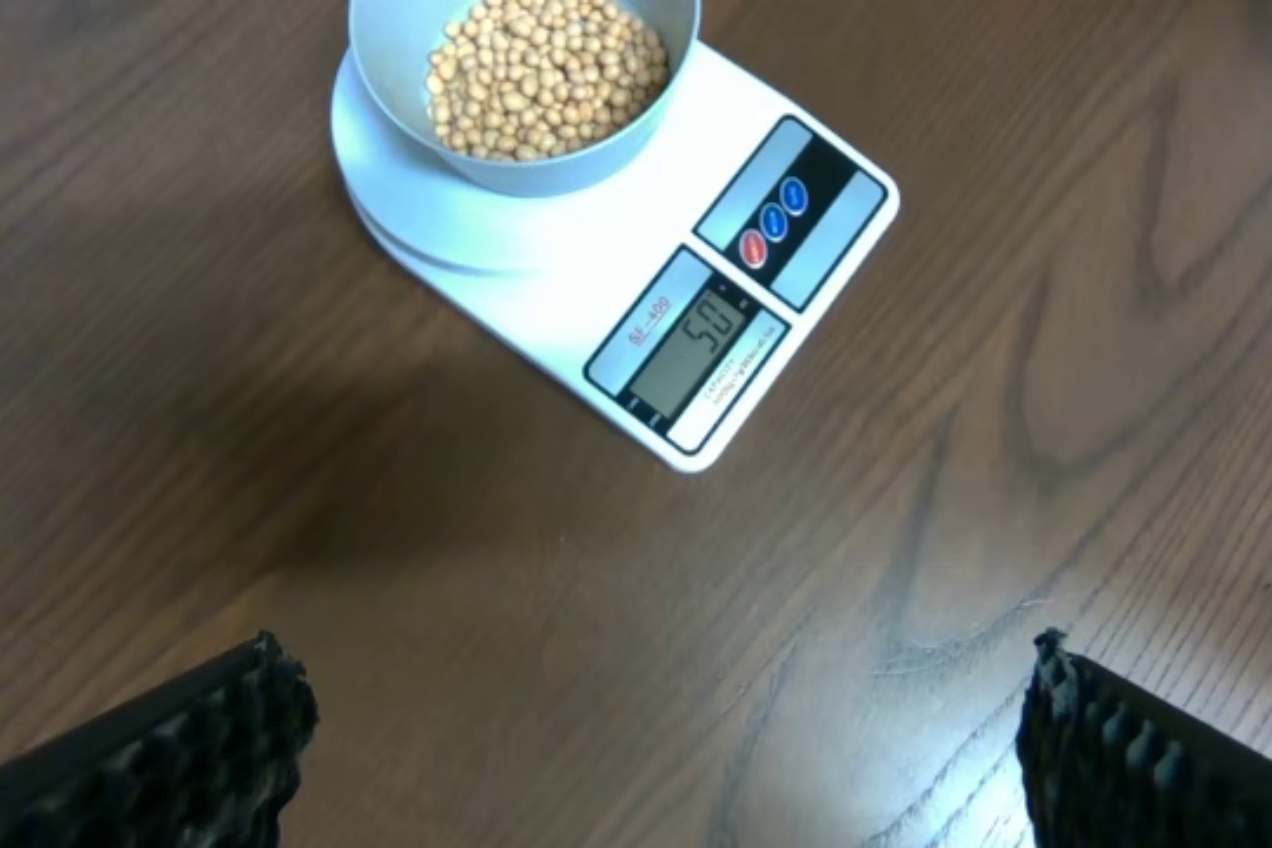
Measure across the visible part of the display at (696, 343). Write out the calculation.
True size: about 5.0 cm
Edges: (650, 403), (727, 305)
Size in the image = sqrt((727 - 650)^2 + (403 - 305)^2) = 125 px
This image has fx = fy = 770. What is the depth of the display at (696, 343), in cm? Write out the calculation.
Distance = focal length * true size / size in the image = 770 * 5.0 / 125 = 30.8 cm
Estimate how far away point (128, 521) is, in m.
0.306
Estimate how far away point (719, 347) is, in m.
0.304
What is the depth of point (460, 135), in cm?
28.5
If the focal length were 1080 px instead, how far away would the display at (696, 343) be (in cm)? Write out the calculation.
Distance = focal length * true size / size in the image = 1080 * 5.0 / 125 = 43.2 cm
